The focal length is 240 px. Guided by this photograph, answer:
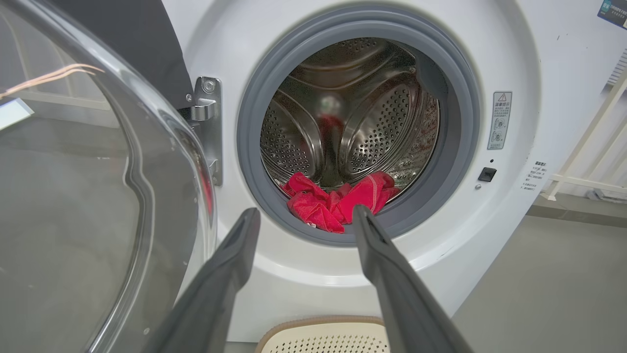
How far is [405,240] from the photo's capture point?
386 millimetres

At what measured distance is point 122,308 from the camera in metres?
0.19

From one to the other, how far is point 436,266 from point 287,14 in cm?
42.1

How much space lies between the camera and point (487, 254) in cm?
38.9

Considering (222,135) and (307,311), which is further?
(307,311)

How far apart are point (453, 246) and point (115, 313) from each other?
0.43m

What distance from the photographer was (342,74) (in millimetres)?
541

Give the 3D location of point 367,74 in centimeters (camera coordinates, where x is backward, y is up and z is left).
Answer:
(-55.0, 21.7, -12.8)

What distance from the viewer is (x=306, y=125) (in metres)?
0.61

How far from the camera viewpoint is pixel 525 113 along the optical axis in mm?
297

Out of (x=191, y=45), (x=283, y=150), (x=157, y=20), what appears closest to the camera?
(x=157, y=20)

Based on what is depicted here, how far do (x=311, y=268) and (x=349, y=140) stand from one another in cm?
35.6

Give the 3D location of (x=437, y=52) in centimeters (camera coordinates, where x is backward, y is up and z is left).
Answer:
(-25.9, 12.7, -13.7)

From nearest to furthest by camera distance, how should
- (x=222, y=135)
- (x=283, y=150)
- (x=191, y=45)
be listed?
(x=191, y=45) < (x=222, y=135) < (x=283, y=150)

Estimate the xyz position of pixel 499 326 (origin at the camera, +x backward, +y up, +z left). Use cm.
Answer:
(-60.8, -41.9, -49.8)

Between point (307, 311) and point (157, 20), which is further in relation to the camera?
point (307, 311)

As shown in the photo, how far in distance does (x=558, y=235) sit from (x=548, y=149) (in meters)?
1.15

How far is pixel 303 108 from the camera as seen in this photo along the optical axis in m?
0.59

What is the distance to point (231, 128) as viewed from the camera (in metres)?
0.28

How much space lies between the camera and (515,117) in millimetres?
302

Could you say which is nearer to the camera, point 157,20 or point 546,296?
point 157,20

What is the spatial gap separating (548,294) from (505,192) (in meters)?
0.74

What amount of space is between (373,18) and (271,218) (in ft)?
0.91
